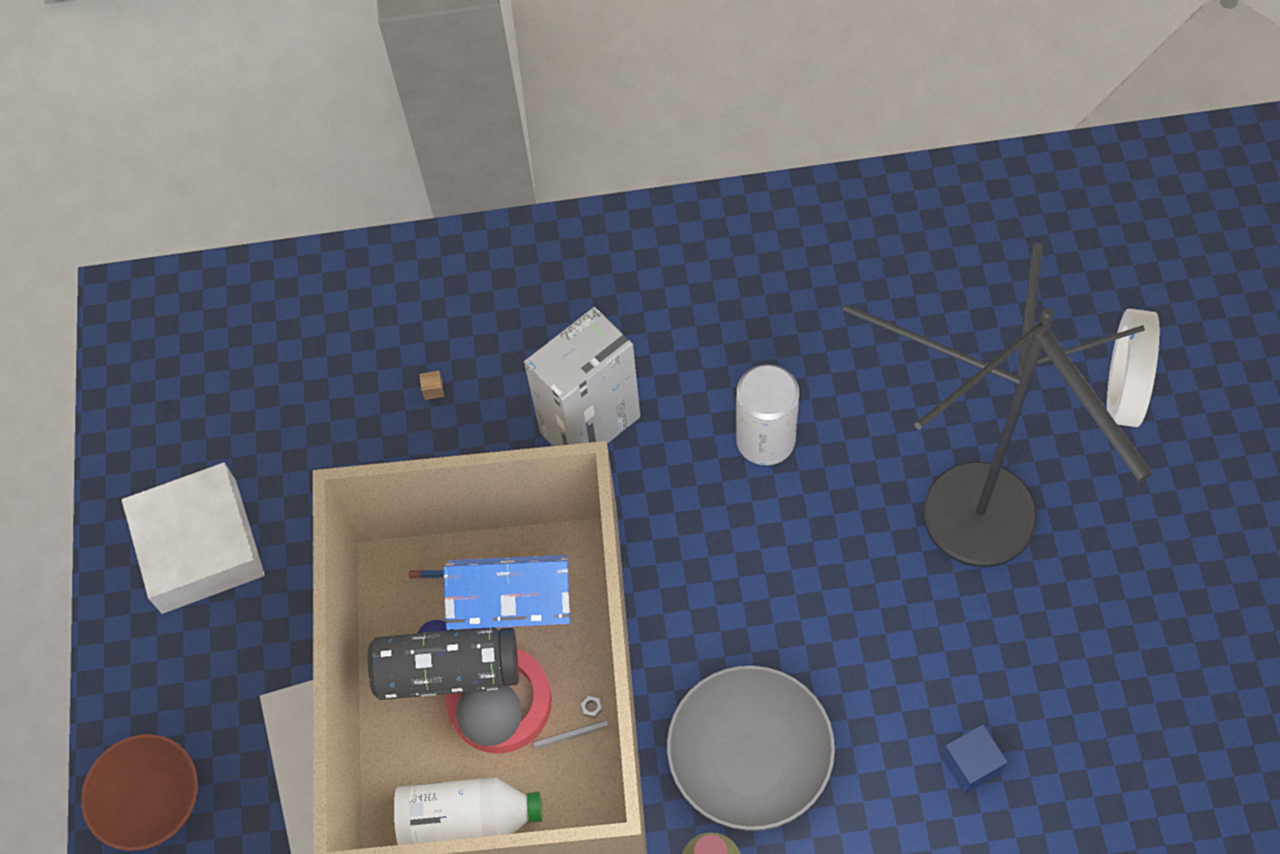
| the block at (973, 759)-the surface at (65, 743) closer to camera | the block at (973, 759) |
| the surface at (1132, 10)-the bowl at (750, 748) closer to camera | the bowl at (750, 748) |
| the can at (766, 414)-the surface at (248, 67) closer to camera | the can at (766, 414) |
